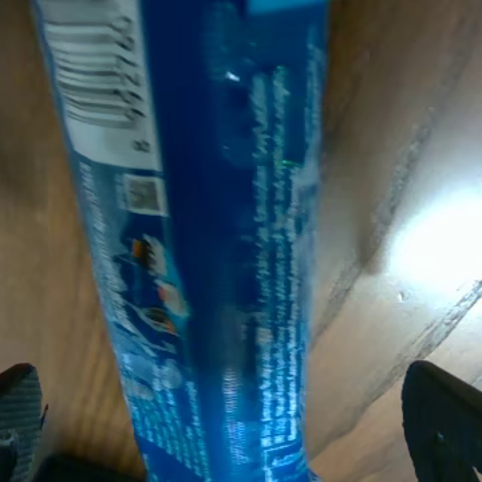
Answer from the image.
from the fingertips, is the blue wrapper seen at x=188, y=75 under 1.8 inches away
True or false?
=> false
